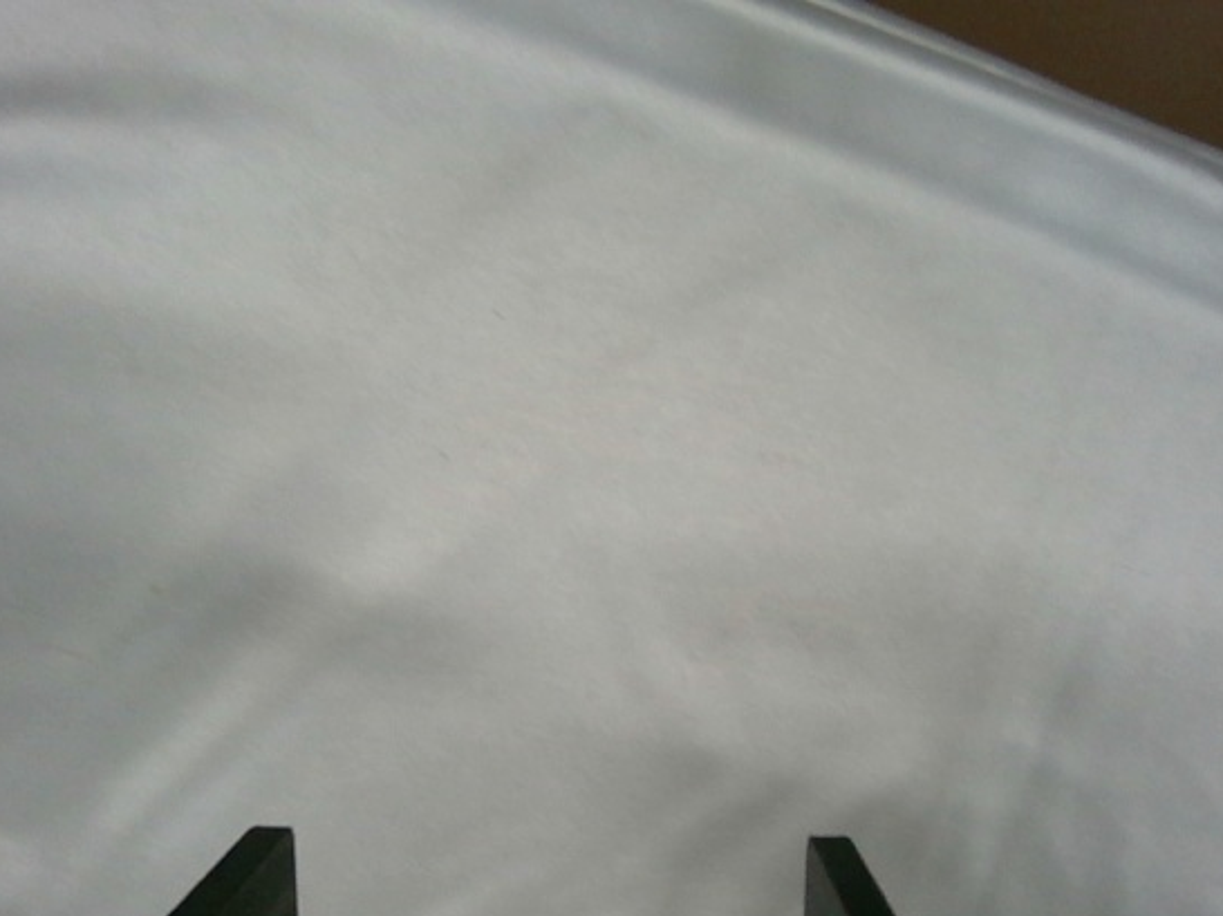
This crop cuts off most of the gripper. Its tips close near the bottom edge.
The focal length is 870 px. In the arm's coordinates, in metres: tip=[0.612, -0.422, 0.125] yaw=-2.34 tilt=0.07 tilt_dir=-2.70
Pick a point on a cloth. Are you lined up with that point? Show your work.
Cloth: pixel (563, 458)
Going straight down, the gripper lands at: (550, 692)
Offset right in the picture ≈ 0.006 m
Offset up in the picture ≈ 0.077 m
Picture right, in the arm's axes = (cos(yaw), sin(yaw)) = (cos(-2.34), sin(-2.34)) = (-0.696, -0.718)
Picture up, in the arm's axes = (-sin(yaw), cos(yaw)) = (0.718, -0.696)
Move = offset right × picture right + offset up × picture up = 0.006 × (-0.696, -0.718) + 0.077 × (0.718, -0.696) = (0.051, -0.058) m
Target = tip + move = (0.612, -0.422) + (0.051, -0.058) = (0.663, -0.480) m
Distance to move = √(0.051² + (-0.058)²) = 0.077 m
Lined up (within 0.02 m)? 0.077 ≥ 0.02, so no
